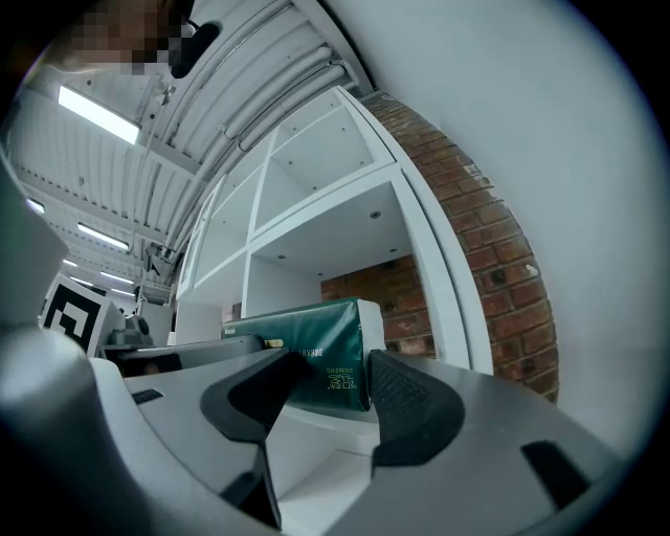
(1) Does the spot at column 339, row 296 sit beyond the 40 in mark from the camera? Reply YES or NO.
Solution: NO
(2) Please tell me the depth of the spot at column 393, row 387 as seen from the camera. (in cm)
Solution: 7.2
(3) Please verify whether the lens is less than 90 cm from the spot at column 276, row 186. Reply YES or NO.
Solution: YES
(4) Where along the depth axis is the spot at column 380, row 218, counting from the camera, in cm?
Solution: 21.6
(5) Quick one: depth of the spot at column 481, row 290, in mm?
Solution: 303
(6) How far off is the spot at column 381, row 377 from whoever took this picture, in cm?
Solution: 8.3
